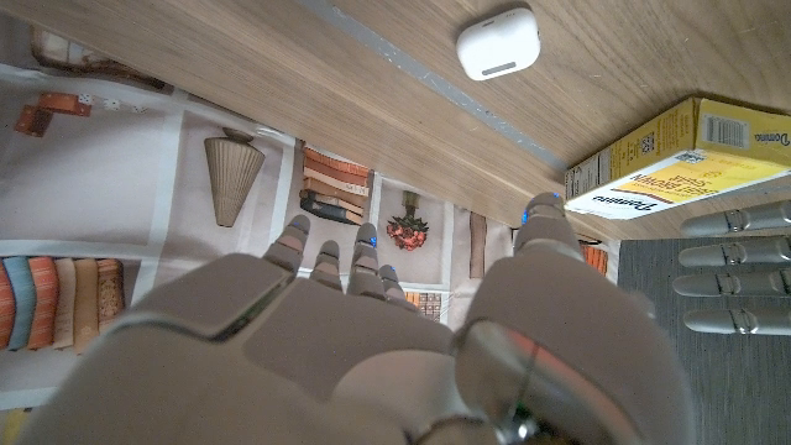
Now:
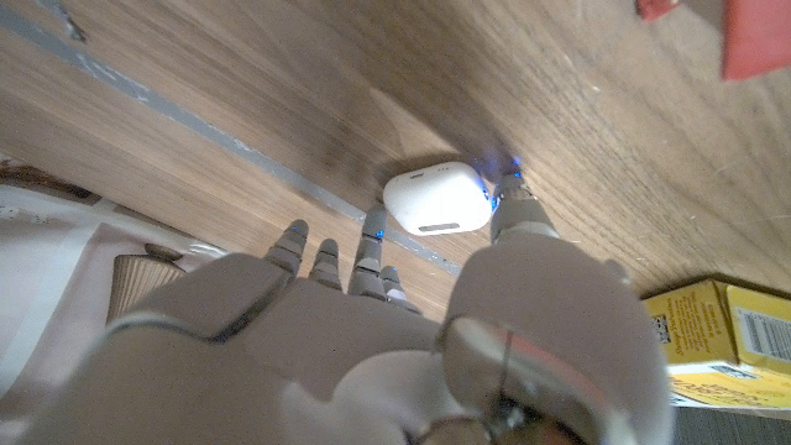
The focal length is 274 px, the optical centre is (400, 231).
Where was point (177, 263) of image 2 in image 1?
[251, 144]
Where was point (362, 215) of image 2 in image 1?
[426, 74]
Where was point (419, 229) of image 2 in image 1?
[482, 73]
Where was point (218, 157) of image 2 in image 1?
[310, 27]
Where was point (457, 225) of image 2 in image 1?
[514, 64]
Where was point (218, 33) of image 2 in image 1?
out of view
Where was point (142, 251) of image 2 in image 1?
[223, 134]
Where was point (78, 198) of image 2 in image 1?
[157, 89]
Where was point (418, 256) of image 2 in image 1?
[465, 111]
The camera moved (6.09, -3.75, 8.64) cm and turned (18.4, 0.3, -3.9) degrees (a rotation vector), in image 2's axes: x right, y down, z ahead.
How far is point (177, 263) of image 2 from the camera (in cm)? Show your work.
In image 1: (251, 144)
Lens distortion: small
With the camera's turn undone = (251, 144) rotated by (-18.4, -0.3, 3.9) degrees = (260, 225)
Parallax in x = 260 - 177 = 83 px
Pixels from centre = 260 - 400 = -140 px
Depth = (focal length · move right - pixels from centre · move ahead) / parallax = (274 · 6.09 - (-140) · 8.64) / 83 = (1668.66 - (-1209.6)) / 83 = 2878.26 / 83 = 34.7 cm
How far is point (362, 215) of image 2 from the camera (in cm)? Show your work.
In image 1: (426, 74)
Lens distortion: small, but non-square pixels can throw off triangulation
Depth by eye ≈ 22.0 cm
